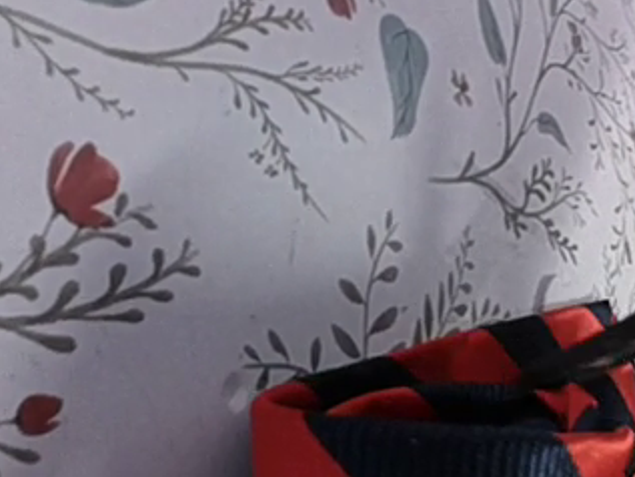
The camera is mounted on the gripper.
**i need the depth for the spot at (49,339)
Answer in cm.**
From the lens, the spot at (49,339) is about 8.1 centimetres away.

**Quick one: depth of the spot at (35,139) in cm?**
From the lens, the spot at (35,139) is about 8.4 centimetres away.

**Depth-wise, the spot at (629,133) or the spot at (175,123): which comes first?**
Of the spot at (629,133) and the spot at (175,123), nearest the camera position is the spot at (175,123).

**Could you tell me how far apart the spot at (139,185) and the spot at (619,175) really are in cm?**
The distance of the spot at (139,185) from the spot at (619,175) is about 23.9 centimetres.

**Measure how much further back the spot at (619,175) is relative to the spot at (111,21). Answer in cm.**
The depth offset of the spot at (619,175) relative to the spot at (111,21) is 17.9 centimetres.

